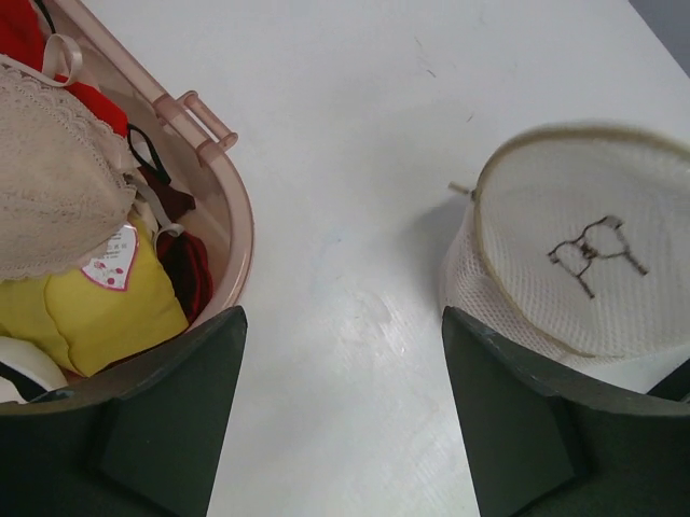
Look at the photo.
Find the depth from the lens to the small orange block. small orange block not found
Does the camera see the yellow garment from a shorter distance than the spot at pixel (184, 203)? yes
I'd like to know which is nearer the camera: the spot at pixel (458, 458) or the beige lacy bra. the beige lacy bra
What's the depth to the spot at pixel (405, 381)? about 40.5 centimeters
